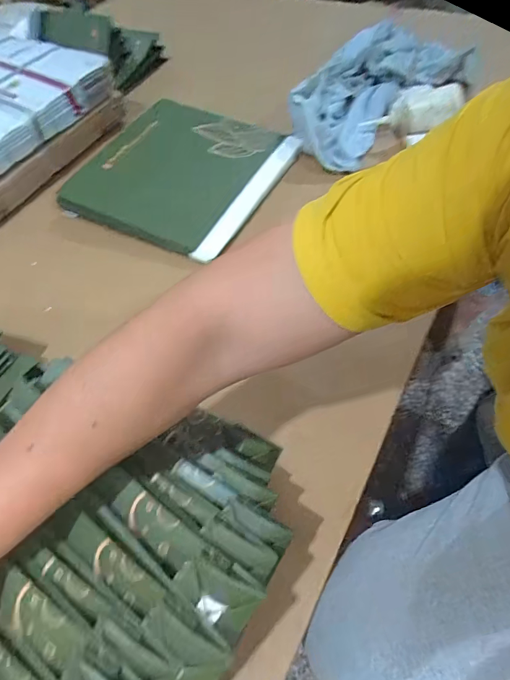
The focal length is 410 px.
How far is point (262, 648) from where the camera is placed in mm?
368

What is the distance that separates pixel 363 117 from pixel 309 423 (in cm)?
59.0

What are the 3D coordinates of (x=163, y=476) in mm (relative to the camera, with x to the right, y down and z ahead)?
(-75, 111, 337)

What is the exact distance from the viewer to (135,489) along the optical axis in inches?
12.36

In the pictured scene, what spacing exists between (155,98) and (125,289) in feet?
2.43

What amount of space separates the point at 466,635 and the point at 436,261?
1.052ft

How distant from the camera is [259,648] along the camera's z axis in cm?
36.7

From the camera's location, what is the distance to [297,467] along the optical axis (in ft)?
1.50

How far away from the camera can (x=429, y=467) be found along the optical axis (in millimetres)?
1089

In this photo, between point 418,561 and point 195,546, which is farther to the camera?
point 418,561

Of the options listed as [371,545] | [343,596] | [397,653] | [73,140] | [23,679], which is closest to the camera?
[23,679]

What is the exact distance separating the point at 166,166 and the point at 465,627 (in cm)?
71.0

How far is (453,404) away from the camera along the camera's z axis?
3.831 ft

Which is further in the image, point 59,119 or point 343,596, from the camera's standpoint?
point 59,119

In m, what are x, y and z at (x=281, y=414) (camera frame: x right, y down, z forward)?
(0.031, 0.086, 0.479)

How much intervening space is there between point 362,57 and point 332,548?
33.32 inches

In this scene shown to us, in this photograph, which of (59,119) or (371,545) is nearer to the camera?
(371,545)

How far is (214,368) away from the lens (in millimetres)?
272

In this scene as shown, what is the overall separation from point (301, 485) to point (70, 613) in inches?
9.79

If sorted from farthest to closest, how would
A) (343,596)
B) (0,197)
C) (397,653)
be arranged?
(0,197) > (343,596) > (397,653)

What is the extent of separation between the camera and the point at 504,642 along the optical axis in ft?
1.13

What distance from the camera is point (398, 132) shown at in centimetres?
74.2

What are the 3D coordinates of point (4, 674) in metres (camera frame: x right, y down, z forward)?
(-0.155, 0.207, 0.256)
